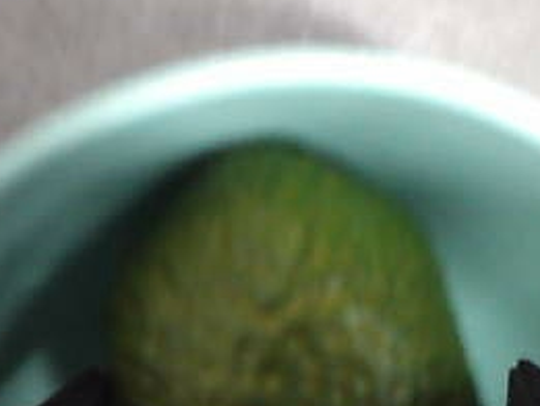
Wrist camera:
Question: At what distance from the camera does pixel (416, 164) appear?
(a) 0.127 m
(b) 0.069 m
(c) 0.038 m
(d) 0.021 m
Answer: a

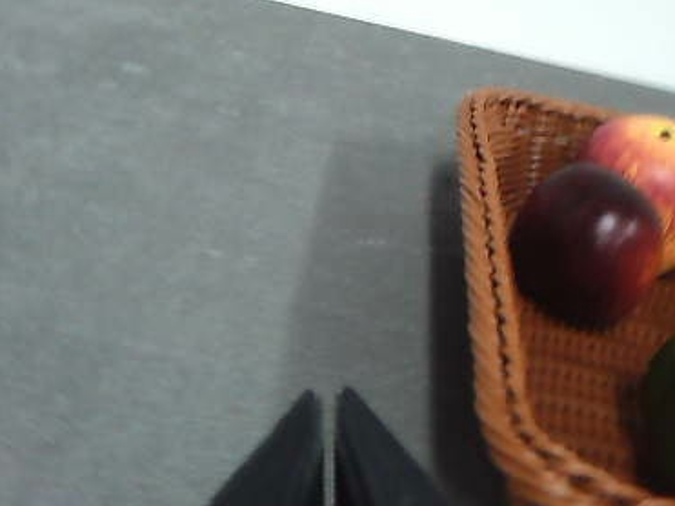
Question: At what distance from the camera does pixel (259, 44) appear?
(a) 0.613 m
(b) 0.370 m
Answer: a

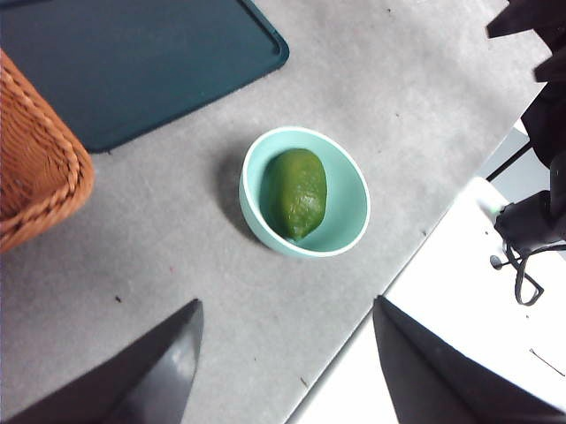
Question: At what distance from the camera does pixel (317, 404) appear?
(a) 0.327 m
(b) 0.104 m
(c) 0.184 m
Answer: a

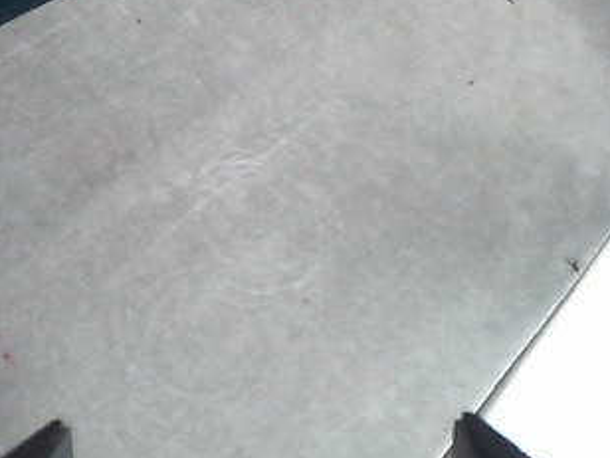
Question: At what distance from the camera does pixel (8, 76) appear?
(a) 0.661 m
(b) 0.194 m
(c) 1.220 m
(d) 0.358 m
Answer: d

